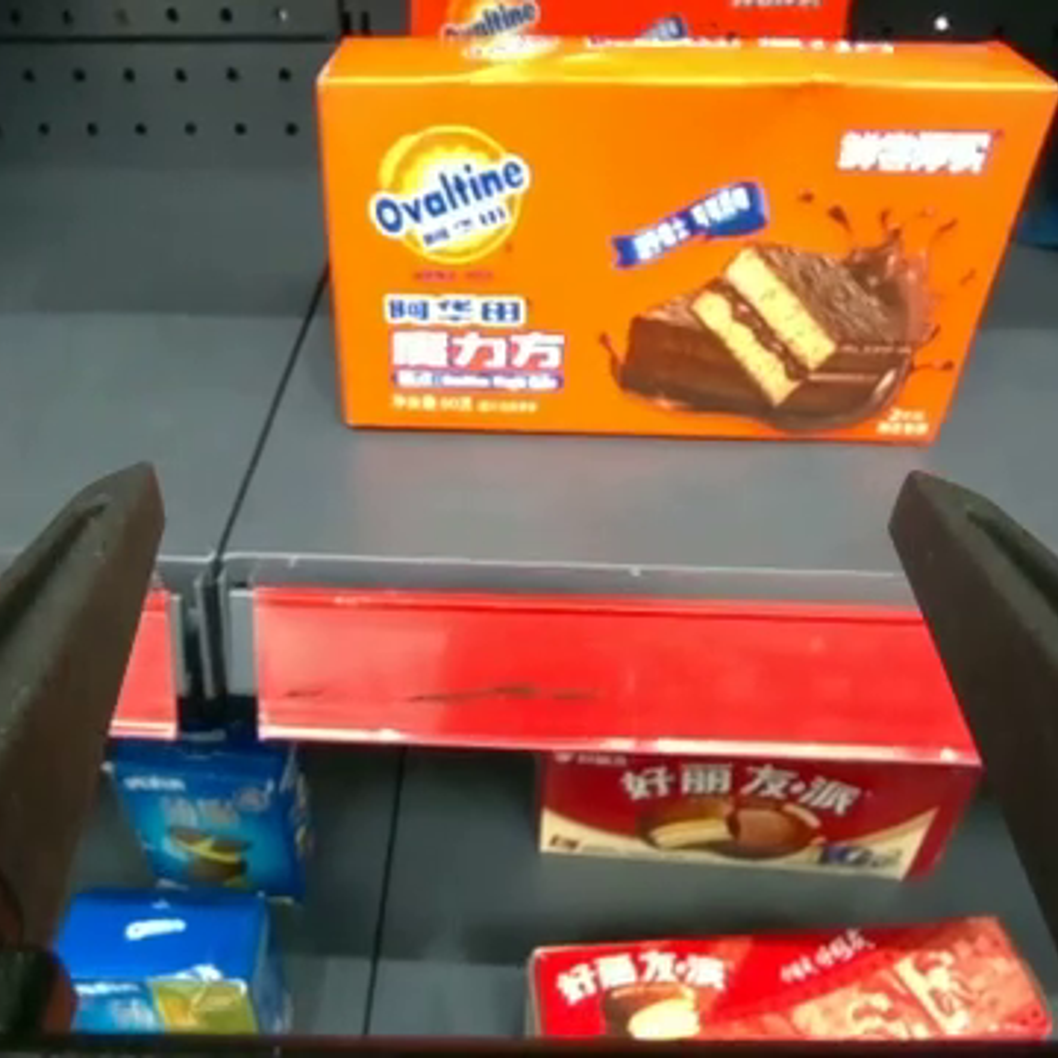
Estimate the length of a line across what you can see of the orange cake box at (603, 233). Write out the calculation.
Physical size ≈ 17.5 cm
Endpoints: (329, 226), (1002, 245)
Size in pixels = √((1002 − 329)² + (245 − 226)²) = 673 px
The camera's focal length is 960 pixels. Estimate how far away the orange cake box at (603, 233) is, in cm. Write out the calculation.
Depth = focal length × physical size ÷ size in pixels = 960 × 17.5 ÷ 673 = 25.0 cm
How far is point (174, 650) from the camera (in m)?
0.256
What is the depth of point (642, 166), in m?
0.240
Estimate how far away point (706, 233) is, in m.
0.249
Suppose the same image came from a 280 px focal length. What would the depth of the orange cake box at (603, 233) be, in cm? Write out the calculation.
Depth = focal length × physical size ÷ size in pixels = 280 × 17.5 ÷ 673 = 7.3 cm
